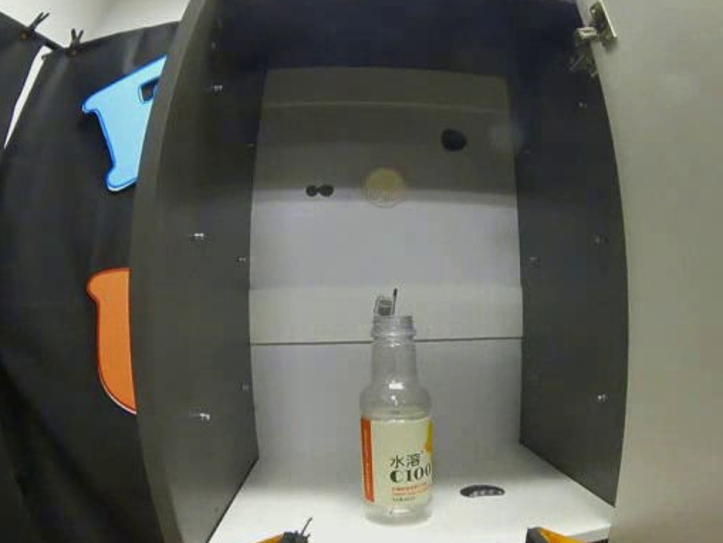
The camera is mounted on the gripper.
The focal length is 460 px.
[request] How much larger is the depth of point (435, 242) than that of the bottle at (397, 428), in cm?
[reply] 23
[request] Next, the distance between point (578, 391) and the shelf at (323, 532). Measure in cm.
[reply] 28
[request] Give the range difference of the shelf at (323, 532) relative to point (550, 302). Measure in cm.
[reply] -16
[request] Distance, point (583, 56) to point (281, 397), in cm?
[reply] 55
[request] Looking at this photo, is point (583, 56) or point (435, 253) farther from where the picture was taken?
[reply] point (435, 253)
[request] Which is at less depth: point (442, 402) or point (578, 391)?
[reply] point (578, 391)
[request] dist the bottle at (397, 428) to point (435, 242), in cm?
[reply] 30
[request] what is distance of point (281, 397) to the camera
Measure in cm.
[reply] 54
